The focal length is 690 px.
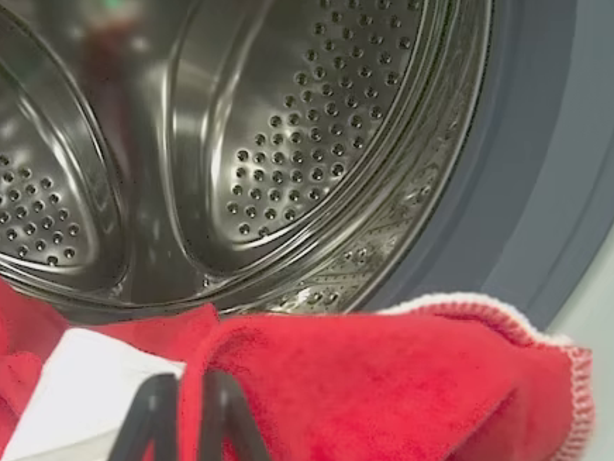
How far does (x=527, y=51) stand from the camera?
189mm

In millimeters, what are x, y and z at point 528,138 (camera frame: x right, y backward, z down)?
(56, -193, -23)

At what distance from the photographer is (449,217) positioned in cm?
23.0

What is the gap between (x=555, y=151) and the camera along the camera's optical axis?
0.614 feet

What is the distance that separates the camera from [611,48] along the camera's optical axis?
178 mm

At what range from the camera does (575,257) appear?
0.658 feet

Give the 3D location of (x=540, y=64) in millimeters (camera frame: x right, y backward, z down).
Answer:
(57, -187, -41)

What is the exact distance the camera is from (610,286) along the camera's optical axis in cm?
20.8

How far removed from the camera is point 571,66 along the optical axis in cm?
17.9

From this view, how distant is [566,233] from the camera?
0.196 m

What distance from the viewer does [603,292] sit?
0.685ft
